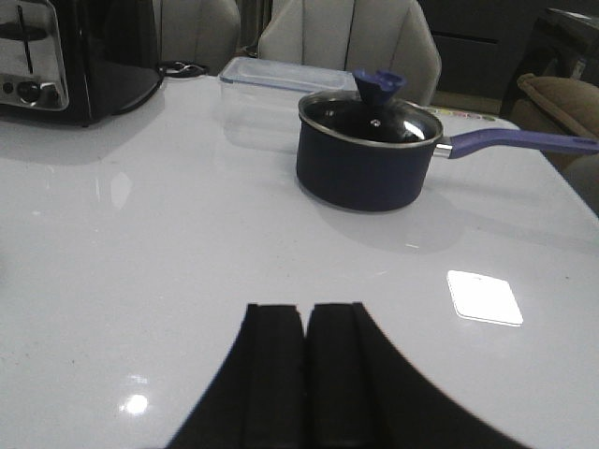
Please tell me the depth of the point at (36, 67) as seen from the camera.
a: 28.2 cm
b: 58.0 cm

b: 58.0 cm

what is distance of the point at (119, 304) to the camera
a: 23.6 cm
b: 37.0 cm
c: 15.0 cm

b: 37.0 cm

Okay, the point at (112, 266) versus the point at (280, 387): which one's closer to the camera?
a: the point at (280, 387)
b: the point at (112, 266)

a: the point at (280, 387)

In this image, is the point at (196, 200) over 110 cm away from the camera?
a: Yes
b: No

b: No

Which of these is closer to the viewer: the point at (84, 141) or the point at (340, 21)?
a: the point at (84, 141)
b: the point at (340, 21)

a: the point at (84, 141)

